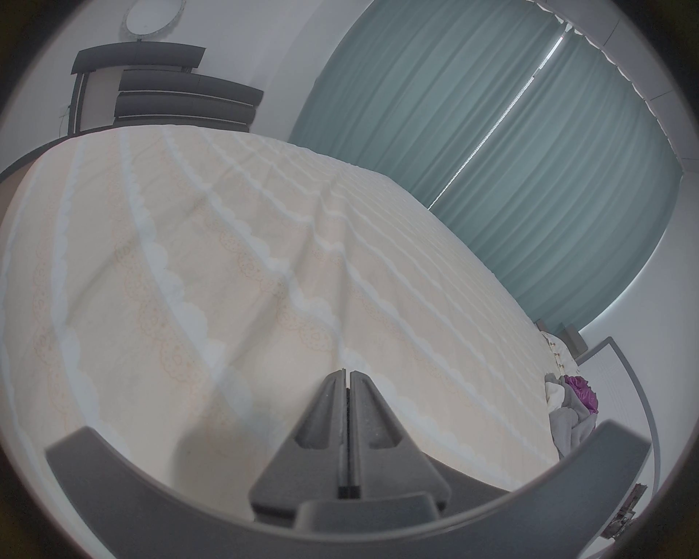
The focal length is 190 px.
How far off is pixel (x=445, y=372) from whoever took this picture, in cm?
17.8 cm, roughly.
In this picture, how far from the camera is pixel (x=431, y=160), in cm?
124.7 cm.
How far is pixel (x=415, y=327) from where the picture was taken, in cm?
Its depth is about 20.2 cm.
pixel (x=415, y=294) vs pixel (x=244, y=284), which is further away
Pixel (x=415, y=294), it's more distant.
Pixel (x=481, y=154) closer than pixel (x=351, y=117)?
yes
